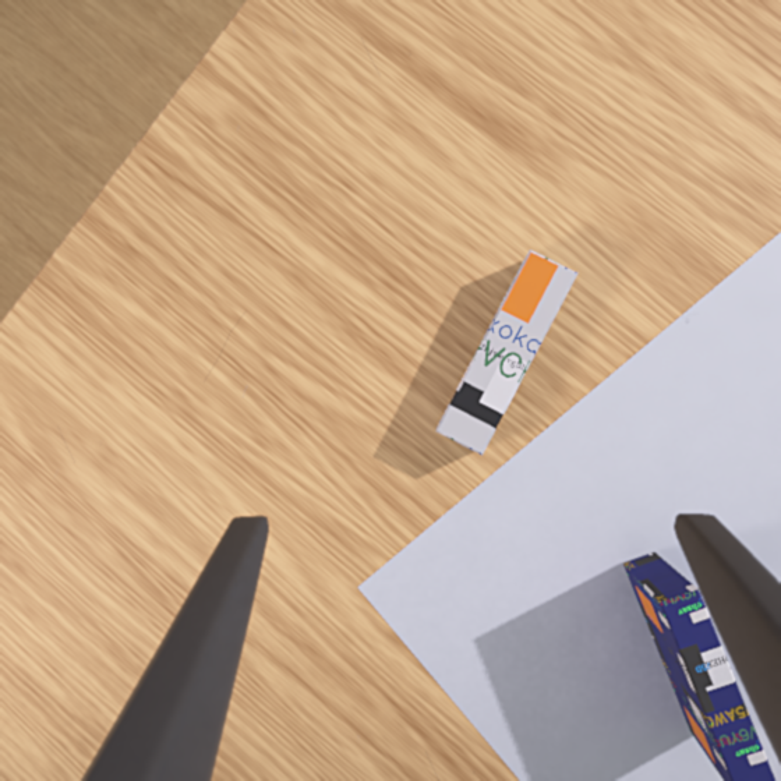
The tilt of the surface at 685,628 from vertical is 90 deg.
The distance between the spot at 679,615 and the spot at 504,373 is 113 mm.
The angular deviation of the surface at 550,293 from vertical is 90 deg.
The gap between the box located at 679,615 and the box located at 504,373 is 81 mm.
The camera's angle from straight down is 6 deg.
